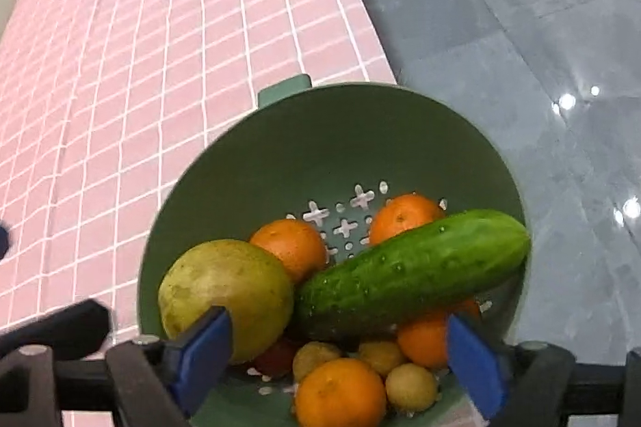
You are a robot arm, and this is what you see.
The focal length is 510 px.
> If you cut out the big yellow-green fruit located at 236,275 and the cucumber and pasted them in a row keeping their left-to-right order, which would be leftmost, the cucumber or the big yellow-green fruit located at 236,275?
The big yellow-green fruit.
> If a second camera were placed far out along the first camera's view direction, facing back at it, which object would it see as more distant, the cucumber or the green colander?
The cucumber.
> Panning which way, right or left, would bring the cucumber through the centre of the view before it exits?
Right.
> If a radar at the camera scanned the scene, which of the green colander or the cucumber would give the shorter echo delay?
The cucumber.
